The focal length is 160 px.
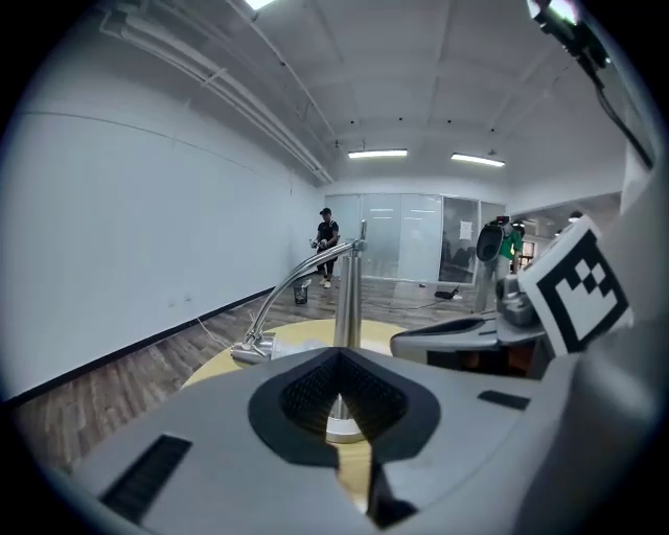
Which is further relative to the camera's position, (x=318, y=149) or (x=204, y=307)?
(x=318, y=149)

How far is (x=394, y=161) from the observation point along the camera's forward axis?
379.2 cm

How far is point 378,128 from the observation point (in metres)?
2.782

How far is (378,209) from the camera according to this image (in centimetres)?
411.9

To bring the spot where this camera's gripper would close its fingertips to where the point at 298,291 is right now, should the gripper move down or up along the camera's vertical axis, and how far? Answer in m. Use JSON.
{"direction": "down", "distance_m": 0.293}

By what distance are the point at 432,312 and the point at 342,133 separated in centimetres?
421.0

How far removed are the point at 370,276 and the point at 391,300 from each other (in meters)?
1.730

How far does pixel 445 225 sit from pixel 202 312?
537.9cm

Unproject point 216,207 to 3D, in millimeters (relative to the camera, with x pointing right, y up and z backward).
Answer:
(-1623, 837, -1749)

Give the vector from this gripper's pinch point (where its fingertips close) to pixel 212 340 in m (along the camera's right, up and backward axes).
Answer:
(-1.311, -0.694, -1.208)

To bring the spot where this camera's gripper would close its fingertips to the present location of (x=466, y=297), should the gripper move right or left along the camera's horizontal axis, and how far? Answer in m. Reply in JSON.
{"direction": "right", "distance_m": 2.759}

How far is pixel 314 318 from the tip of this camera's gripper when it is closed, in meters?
2.022

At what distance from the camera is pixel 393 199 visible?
3.972 meters

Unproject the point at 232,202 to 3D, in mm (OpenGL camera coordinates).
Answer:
(-1541, 991, -1976)

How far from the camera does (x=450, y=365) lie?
0.348 feet

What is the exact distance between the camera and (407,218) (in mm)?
3940

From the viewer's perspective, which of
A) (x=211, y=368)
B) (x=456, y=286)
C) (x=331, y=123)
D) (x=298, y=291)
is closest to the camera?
(x=211, y=368)

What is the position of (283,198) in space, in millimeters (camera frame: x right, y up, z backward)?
(-1137, 1525, -3107)

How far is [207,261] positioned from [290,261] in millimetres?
1895

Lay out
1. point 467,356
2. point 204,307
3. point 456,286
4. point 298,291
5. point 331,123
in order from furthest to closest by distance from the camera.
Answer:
point 456,286
point 331,123
point 298,291
point 204,307
point 467,356

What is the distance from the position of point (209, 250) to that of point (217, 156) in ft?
4.330

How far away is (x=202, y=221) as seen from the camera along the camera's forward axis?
5.191 feet

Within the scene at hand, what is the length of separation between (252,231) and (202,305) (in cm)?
138.9

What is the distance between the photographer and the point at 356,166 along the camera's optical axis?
4.115 m

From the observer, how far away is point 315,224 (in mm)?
4496

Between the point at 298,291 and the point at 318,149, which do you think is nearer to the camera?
the point at 298,291

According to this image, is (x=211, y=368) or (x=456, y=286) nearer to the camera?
(x=211, y=368)
